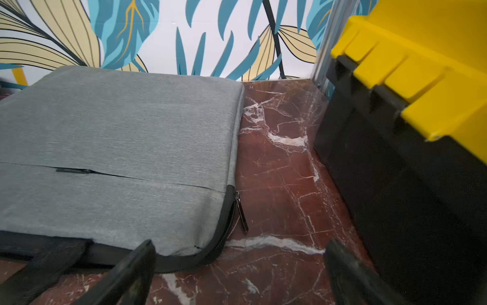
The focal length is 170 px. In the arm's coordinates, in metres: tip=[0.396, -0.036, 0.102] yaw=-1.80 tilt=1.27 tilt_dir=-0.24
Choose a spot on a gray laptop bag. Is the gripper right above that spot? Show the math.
Gray laptop bag: pixel (119, 145)
Where the gripper would land: (237, 285)
Offset right in the picture: about -0.157 m
Offset up in the picture: about 0.130 m
Picture right, in the arm's axes = (cos(yaw), sin(yaw)) = (cos(-1.80), sin(-1.80)) = (-0.227, -0.974)
Picture up, in the arm's axes = (-sin(yaw), cos(yaw)) = (0.974, -0.227)
Move = offset right * picture right + offset up * picture up = -0.157 * (-0.227, -0.974) + 0.130 * (0.974, -0.227) = (0.162, 0.123) m
New position = tip + move = (0.396, -0.036) + (0.162, 0.123) = (0.558, 0.087) m
Distance to move = sqrt(0.162^2 + 0.123^2) = 0.203 m
Lined up (within 0.02 m)? 0.203 >= 0.02, so no
